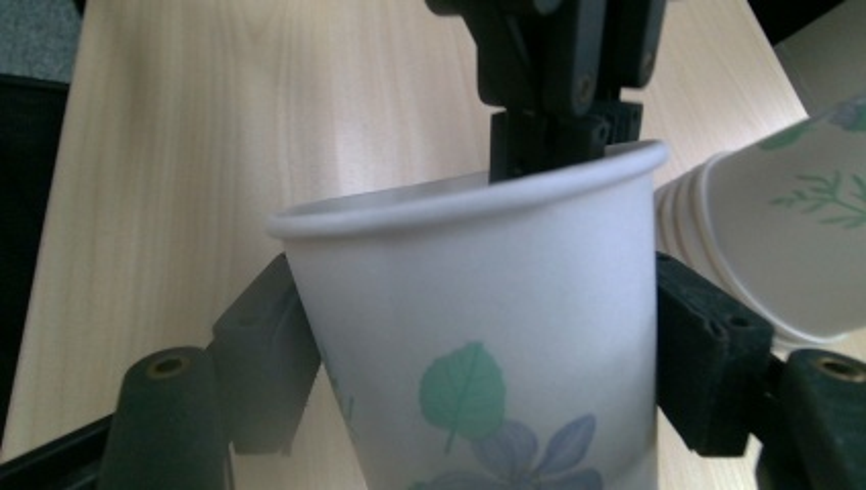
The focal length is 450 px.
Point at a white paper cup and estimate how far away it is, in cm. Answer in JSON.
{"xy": [476, 286], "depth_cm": 5.7}
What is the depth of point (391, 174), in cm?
22.5
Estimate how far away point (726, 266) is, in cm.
13.7
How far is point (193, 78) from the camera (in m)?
0.204
